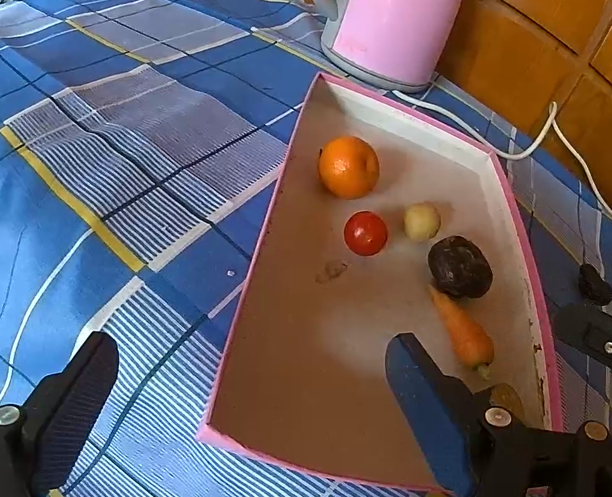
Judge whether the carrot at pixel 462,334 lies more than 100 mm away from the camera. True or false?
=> true
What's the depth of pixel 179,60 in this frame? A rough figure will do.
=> approx. 322 mm
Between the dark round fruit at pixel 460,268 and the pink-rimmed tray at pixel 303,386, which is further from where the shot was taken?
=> the dark round fruit
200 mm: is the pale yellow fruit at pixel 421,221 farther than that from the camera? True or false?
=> true
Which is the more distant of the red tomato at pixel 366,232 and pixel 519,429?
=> the red tomato at pixel 366,232
